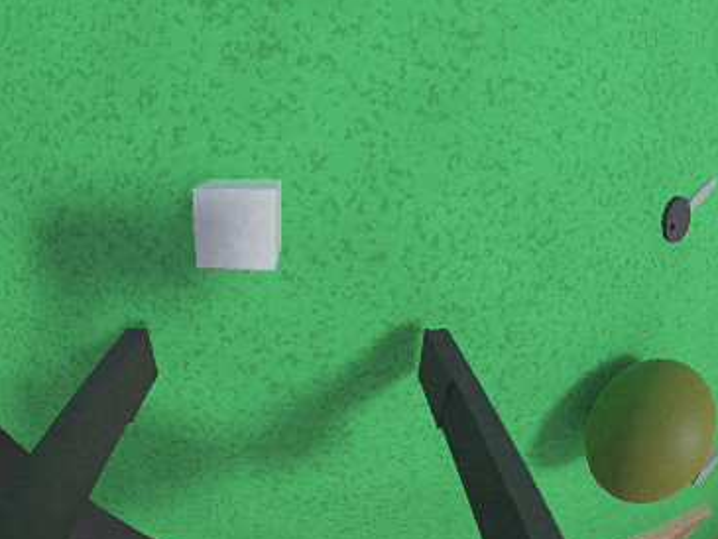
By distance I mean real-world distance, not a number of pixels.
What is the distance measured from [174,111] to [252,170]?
3.0 cm

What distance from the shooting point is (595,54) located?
10.1 centimetres

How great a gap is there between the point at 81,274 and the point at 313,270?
8.3cm

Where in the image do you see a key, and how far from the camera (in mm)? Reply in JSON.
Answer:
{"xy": [681, 209], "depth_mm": 124}

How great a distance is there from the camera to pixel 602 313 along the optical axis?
0.456ft

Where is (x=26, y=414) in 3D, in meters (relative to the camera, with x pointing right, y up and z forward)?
(-0.163, -0.079, 0.128)

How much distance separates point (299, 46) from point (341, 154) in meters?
0.034

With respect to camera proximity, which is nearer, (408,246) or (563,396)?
(408,246)

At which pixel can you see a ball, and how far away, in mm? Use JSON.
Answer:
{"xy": [650, 431], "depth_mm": 107}

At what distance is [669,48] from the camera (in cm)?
10.2

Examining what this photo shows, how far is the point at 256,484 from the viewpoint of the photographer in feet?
0.496

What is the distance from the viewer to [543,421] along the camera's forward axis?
0.157 metres

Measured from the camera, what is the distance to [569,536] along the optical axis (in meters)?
0.224

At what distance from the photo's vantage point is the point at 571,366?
14.7 cm

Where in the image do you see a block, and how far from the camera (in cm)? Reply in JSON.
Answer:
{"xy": [237, 223], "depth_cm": 8.8}

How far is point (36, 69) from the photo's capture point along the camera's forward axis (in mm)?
80

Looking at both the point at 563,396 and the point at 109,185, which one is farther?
the point at 563,396

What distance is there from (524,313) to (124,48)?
0.533ft

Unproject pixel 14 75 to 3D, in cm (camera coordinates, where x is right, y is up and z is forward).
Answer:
(-11.7, 6.5, 7.8)
